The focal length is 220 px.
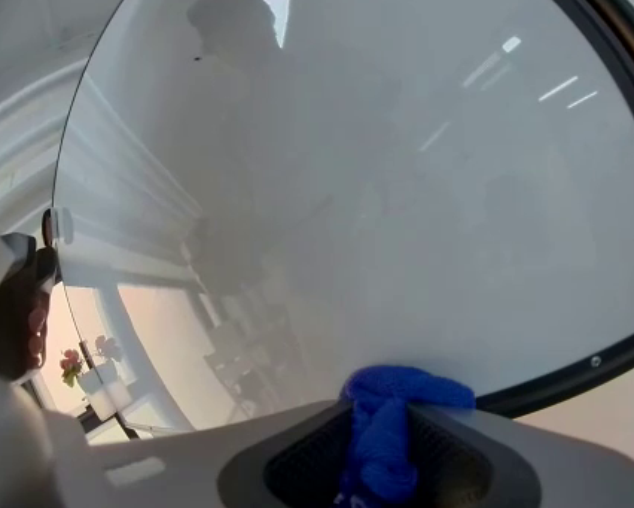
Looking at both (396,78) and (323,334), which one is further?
(323,334)

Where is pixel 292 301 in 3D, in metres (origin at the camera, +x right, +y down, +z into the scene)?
(-0.014, 0.026, 0.126)

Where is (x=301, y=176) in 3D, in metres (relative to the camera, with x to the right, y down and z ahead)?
(-0.009, -0.039, 0.115)

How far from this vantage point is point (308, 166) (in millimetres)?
112

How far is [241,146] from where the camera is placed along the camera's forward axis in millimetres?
132

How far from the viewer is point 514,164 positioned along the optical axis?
0.068 m

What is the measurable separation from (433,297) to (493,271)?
0.096ft

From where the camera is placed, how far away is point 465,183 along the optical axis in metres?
0.079

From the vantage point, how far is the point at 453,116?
78 millimetres

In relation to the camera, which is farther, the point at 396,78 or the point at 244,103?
the point at 244,103

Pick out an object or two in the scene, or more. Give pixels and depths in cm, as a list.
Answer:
- cloth [389,434]: 7.8 cm

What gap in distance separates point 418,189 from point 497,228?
38mm

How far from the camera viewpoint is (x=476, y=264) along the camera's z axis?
0.260ft

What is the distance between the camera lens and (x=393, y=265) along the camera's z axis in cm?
9.7

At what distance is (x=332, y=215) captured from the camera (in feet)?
0.357

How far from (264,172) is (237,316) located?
0.301ft

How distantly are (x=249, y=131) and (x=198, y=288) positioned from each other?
0.111m
